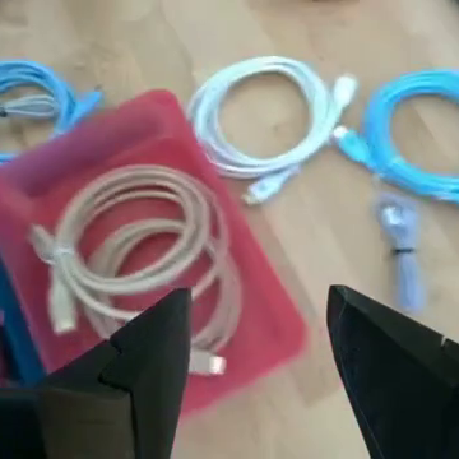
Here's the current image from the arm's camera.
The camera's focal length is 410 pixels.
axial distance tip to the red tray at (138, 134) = 31.7 cm
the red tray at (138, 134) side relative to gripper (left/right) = Left
